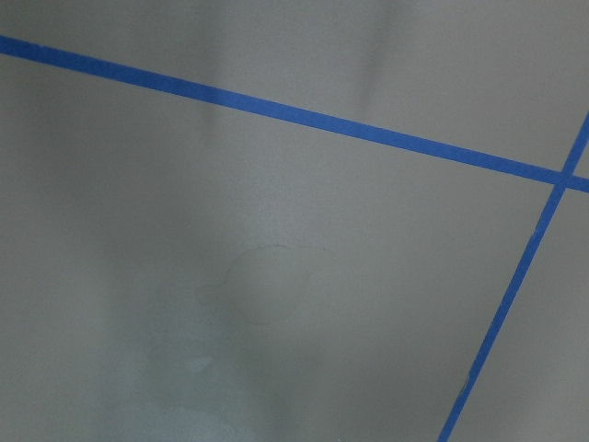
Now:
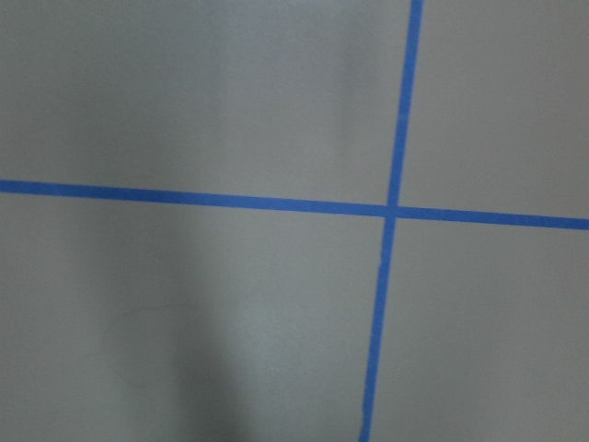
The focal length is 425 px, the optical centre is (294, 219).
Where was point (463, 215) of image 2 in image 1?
out of view
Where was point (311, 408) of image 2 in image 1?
[437, 377]
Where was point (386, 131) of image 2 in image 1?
out of view
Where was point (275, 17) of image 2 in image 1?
out of view
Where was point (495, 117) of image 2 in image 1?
out of view
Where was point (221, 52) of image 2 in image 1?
out of view
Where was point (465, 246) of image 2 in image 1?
out of view
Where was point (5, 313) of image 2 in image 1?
[148, 250]
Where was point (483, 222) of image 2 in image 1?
out of view
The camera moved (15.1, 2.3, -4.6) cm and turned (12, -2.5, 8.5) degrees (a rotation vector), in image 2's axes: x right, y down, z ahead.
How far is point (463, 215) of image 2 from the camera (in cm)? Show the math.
In image 1: out of view, so can't triangulate
Depth by eye ~ 36.7 cm
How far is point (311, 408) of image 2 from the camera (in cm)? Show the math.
In image 1: (437, 377)
Lens distortion: small
Without the rotation = (437, 377) rotated by (-12, 2.5, -8.5) degrees = (506, 464)
Parallax in x = 506 - 311 = 195 px
Pixels from centre = 506 - 294 = 212 px
Depth = (focal length * move right - pixels from centre * move ahead) / parallax = (425 * 15.1 - 212 * (-4.6)) / 195 = (6417.5 - (-975.2)) / 195 = 7392.7 / 195 = 37.9 cm
